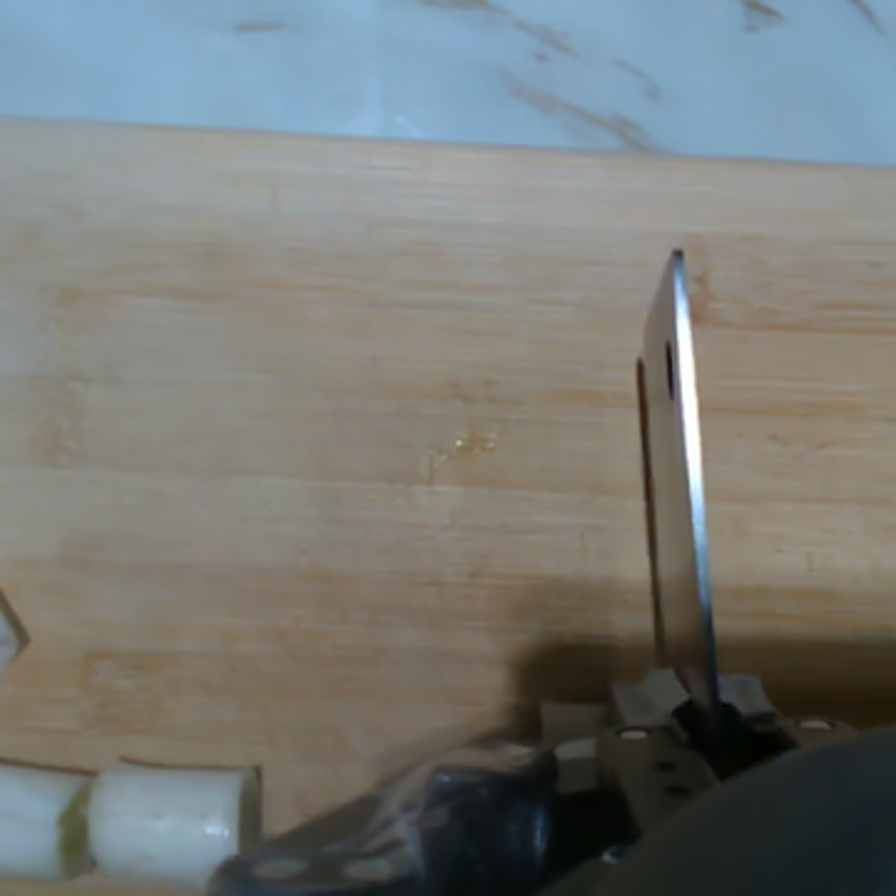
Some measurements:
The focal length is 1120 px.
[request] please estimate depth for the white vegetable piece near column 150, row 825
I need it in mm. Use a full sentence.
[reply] From where the picture was taken, the white vegetable piece near column 150, row 825 is about 235 mm away.
